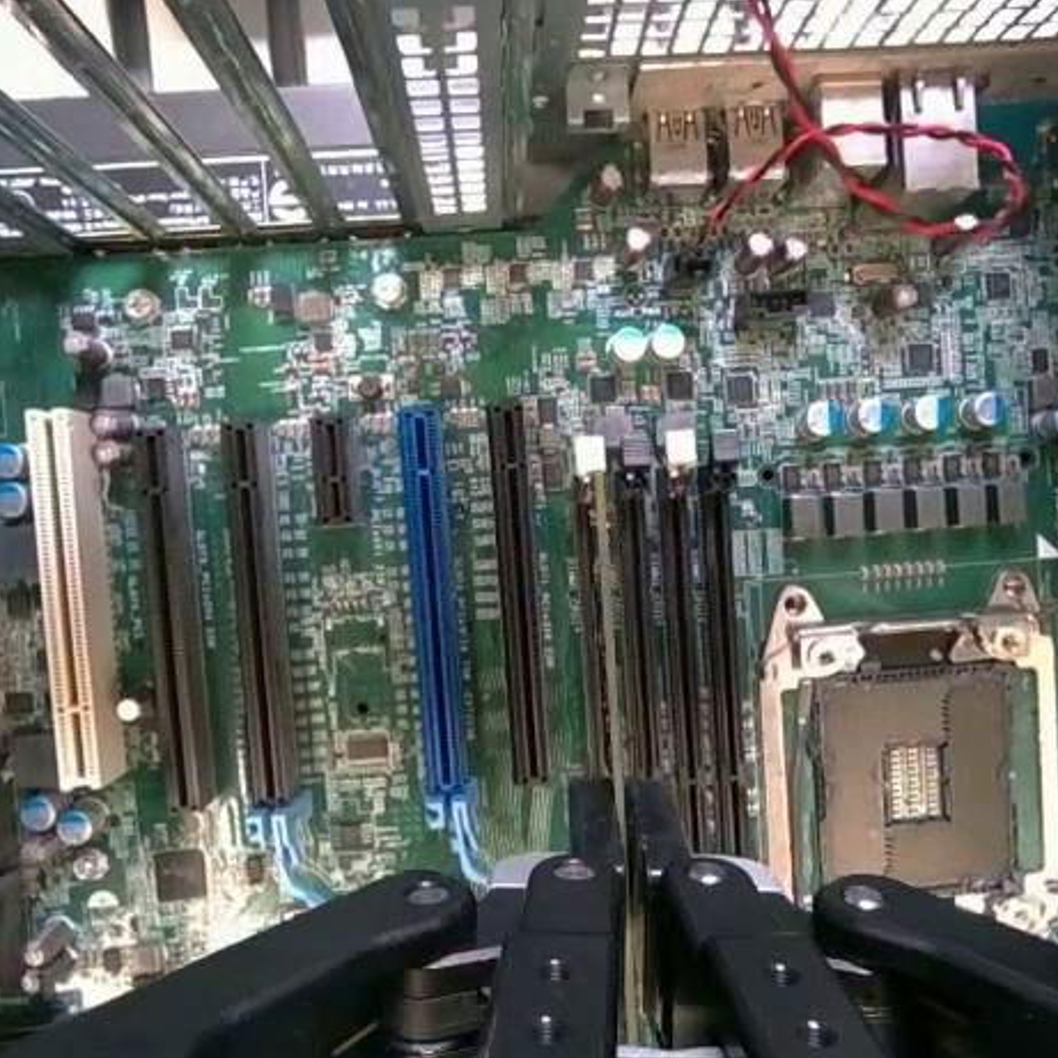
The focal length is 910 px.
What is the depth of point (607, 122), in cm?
19.5
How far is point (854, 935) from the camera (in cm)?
9.7
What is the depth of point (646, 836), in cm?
12.9
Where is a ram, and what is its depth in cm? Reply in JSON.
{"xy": [611, 685], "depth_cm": 22.2}
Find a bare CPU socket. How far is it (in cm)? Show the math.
Location: (914, 776)
Endpoints: (821, 782), (1005, 777)
Size in pixels = sqrt((1005 - 821)^2 + (782 - 777)^2) = 184 px
Physical size: about 4.8 cm
Distance from the camera = focal length * physical size / size in pixels = 910 * 4.8 / 184 = 23.7 cm
